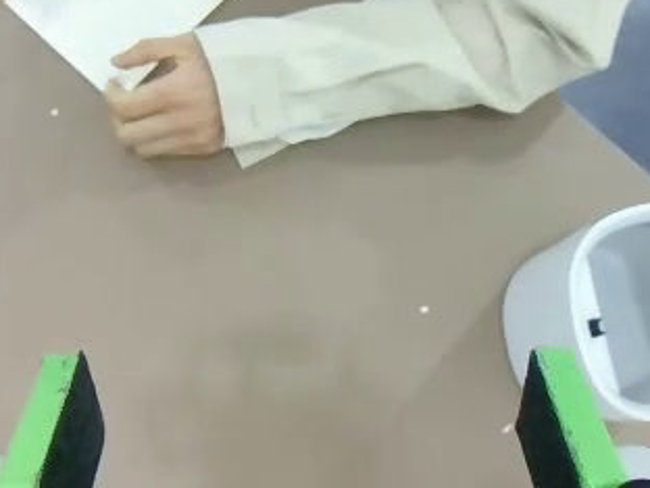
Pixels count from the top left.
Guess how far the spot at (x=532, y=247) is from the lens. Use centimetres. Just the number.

57.0

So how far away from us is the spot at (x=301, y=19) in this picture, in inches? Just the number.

20.7

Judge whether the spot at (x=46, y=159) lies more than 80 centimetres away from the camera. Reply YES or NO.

NO

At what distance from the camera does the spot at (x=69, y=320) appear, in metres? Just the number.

0.530

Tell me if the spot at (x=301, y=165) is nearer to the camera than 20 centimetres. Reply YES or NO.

NO

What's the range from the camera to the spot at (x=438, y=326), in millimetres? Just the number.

552

